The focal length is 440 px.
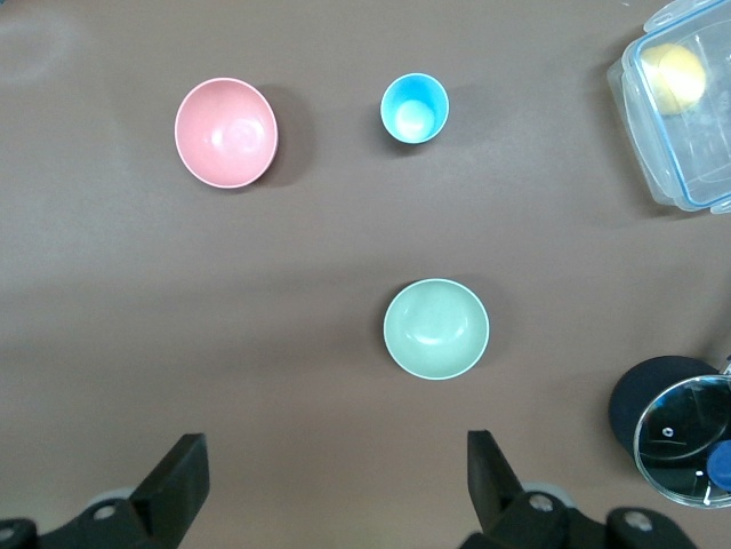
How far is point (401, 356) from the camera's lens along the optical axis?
0.61 meters

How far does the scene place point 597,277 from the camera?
0.58m

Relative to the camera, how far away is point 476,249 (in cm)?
59.6

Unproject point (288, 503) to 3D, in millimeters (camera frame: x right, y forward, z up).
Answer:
(-127, 701, -362)

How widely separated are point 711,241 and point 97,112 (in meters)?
0.85

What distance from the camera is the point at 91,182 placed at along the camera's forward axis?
64.2 cm

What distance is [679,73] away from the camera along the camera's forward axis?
515mm

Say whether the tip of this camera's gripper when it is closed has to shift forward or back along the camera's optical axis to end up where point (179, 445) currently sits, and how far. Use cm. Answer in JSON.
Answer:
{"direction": "back", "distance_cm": 2.6}

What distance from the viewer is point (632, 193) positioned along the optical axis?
0.56 m

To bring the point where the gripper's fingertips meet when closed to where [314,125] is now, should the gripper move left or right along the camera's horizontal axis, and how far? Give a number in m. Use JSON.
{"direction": "left", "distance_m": 0.061}

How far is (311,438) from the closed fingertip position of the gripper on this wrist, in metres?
0.55

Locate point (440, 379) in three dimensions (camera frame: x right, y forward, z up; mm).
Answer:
(96, 590, -137)

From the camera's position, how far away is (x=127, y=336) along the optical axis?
0.68m

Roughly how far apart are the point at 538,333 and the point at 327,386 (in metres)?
0.31

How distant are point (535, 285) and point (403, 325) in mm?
186

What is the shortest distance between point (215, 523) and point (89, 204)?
0.54 metres

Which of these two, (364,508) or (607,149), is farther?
(364,508)

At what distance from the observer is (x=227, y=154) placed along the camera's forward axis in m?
0.60

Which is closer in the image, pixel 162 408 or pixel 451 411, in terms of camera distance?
pixel 451 411

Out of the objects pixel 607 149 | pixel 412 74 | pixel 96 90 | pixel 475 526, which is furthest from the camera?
pixel 475 526

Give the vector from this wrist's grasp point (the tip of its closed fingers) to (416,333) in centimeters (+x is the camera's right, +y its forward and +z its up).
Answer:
(7.8, 45.9, -2.0)

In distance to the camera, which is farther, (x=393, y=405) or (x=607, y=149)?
(x=393, y=405)

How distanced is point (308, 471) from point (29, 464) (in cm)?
48.9

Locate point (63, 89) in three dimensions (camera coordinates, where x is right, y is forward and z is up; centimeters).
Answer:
(-43.3, 62.2, 26.5)

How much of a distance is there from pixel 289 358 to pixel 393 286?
190 mm

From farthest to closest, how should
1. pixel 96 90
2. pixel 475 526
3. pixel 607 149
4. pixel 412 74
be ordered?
pixel 475 526, pixel 96 90, pixel 607 149, pixel 412 74

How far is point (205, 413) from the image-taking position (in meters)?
0.69
